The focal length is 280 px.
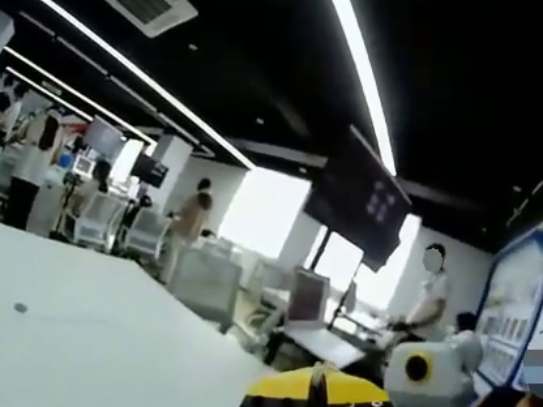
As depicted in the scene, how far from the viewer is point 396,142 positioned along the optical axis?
295.8 cm

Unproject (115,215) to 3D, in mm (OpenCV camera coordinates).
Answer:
(-1706, 74, 2661)

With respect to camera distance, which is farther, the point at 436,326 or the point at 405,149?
the point at 405,149

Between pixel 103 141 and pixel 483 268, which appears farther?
pixel 483 268

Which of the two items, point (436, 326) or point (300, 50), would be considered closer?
point (436, 326)

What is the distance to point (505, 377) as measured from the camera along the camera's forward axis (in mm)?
1279

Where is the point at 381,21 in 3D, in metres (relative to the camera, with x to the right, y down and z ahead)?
(0.704, -1.353, 1.562)

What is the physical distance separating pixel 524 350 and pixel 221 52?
13.452ft

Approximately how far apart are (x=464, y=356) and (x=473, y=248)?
15.553ft

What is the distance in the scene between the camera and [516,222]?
2.522 m

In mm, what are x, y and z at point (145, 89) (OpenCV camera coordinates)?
(-2434, -2190, 4527)

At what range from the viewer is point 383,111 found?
7.157 feet

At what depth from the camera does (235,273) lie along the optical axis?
1.742 meters

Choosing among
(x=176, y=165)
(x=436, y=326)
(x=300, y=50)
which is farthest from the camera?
(x=176, y=165)

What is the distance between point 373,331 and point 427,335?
50.7cm

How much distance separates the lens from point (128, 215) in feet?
10.329

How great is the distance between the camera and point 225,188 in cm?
592.5

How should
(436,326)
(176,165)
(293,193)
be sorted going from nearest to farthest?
1. (436,326)
2. (293,193)
3. (176,165)

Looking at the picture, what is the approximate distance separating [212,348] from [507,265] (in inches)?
149.92

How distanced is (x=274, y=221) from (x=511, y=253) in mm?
4144

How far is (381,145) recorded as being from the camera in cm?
260.2

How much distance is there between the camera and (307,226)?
5102 millimetres

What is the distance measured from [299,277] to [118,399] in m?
0.741
